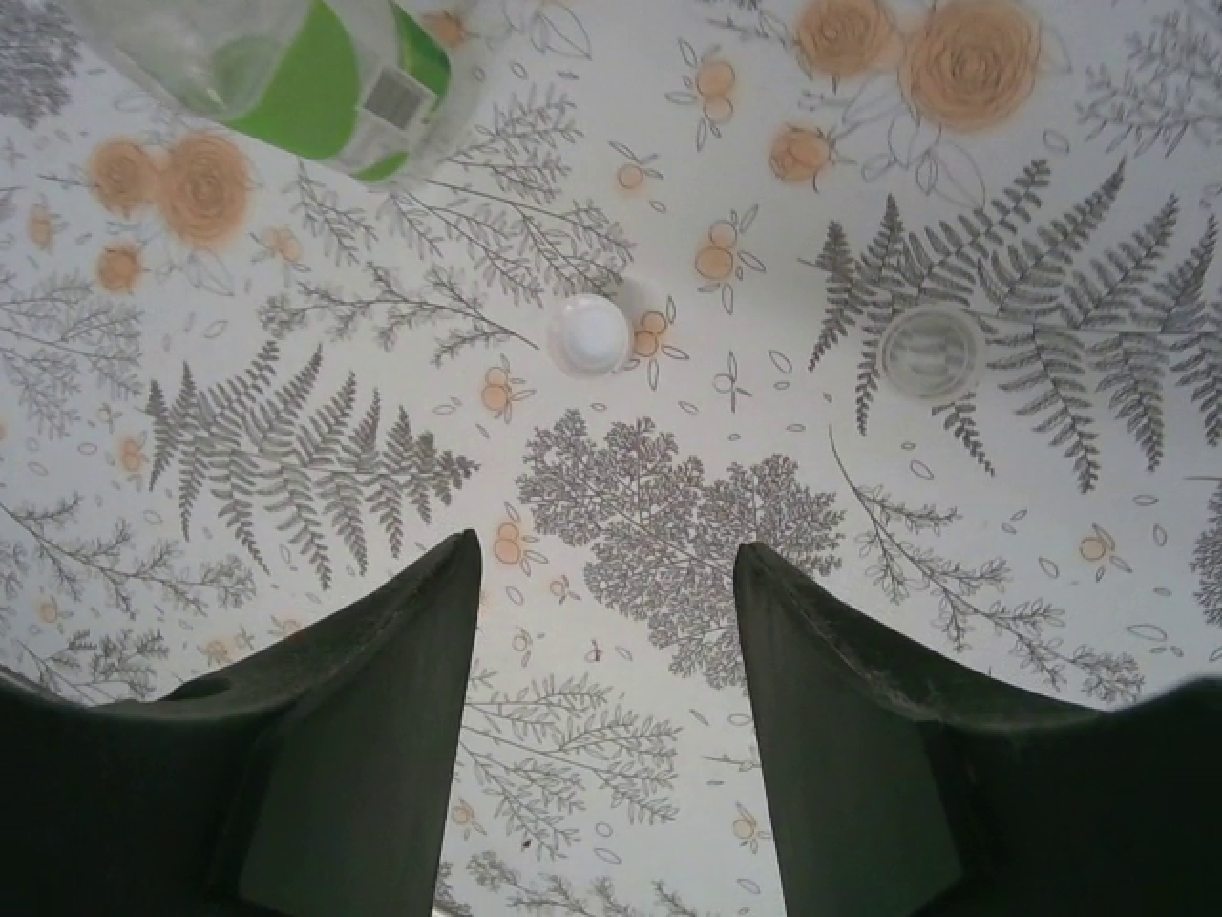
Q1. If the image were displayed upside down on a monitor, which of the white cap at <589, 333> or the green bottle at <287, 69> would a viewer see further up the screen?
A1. The white cap.

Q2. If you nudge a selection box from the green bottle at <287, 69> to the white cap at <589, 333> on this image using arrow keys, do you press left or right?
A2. Right.

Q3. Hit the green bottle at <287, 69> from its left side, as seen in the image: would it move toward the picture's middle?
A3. Yes.

